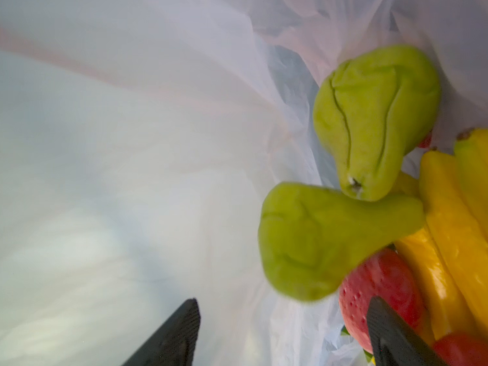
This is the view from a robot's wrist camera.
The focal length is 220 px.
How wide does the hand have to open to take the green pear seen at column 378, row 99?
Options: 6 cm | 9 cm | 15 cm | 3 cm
6 cm
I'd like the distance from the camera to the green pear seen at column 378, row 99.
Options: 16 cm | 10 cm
10 cm
